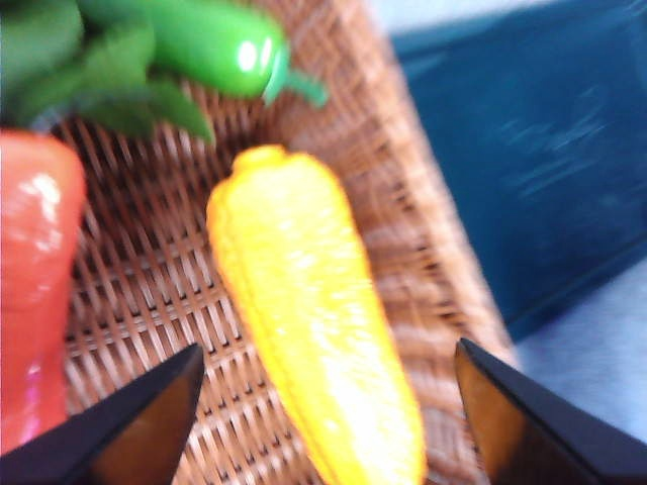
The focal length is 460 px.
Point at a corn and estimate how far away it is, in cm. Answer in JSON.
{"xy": [312, 345], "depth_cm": 14.5}
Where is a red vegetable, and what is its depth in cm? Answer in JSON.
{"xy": [30, 283], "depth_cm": 12.8}
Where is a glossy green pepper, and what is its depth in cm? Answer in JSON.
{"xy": [207, 40], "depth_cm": 15.2}
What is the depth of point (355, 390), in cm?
14.7
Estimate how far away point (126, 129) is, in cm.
17.0
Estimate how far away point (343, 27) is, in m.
0.16
